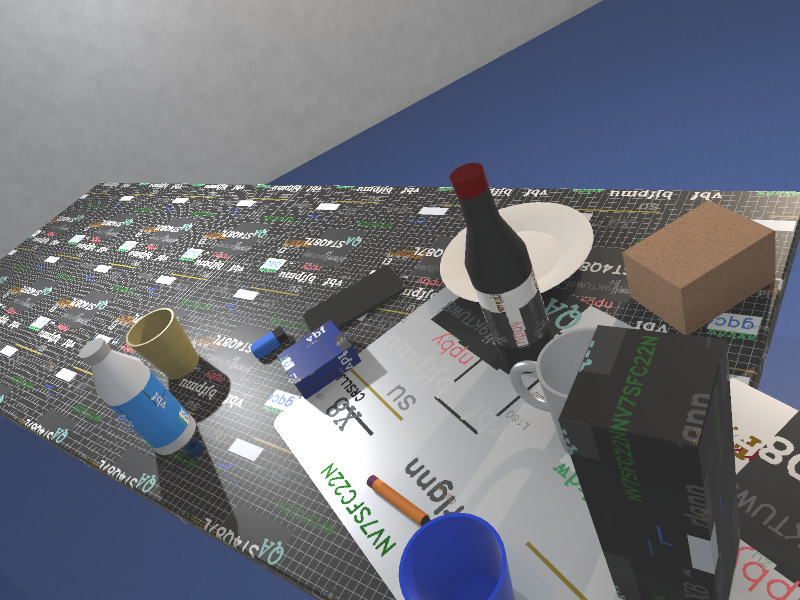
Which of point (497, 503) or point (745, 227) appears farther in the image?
point (745, 227)

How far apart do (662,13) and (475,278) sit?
9.377 feet

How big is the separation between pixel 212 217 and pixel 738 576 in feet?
3.509

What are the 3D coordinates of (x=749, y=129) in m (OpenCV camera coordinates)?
(1.115, -0.544, 2.011)

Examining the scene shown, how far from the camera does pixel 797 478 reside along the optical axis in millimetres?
484

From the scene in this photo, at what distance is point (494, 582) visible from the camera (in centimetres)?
50.6

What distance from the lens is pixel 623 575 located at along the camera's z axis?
1.430 feet

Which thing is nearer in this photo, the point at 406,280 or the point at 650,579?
the point at 650,579

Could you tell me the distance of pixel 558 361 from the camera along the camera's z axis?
562 mm

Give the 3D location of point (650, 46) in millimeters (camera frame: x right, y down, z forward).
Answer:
(1066, -1079, 2681)

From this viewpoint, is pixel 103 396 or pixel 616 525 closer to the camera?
pixel 616 525

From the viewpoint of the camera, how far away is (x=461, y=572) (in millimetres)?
511

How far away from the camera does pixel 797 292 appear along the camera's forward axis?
148.6 cm

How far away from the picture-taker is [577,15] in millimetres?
3229

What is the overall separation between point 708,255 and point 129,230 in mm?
1163

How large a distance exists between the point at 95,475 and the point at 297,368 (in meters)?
1.497

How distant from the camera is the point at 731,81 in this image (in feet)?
7.395

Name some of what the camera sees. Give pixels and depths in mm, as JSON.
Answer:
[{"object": "cup", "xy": [165, 346], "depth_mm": 841}, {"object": "bottle", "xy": [138, 397], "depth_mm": 719}]
